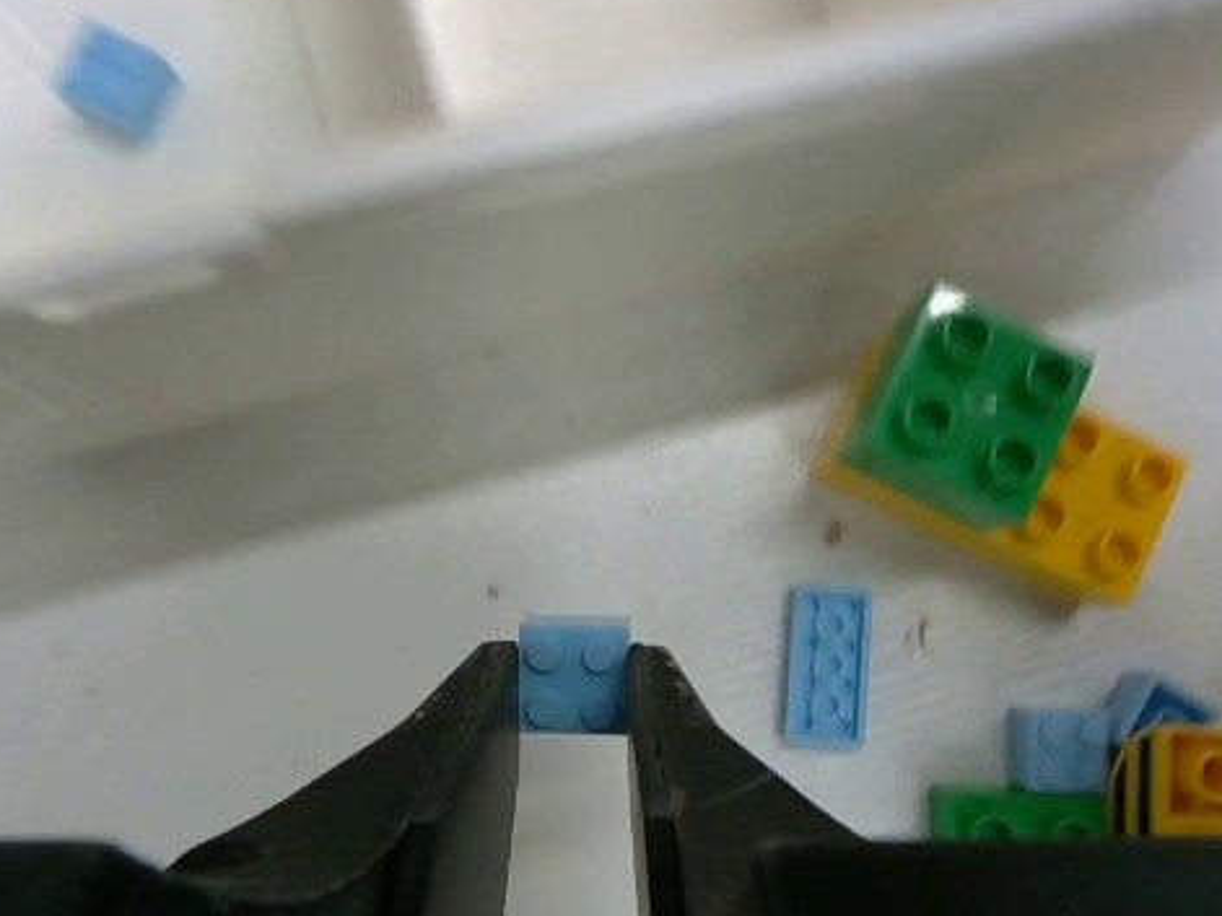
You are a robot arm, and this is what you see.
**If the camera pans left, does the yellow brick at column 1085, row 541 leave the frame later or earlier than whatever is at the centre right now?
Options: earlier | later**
earlier

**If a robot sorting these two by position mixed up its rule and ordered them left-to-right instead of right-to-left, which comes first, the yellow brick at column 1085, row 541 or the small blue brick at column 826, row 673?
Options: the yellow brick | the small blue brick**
the small blue brick

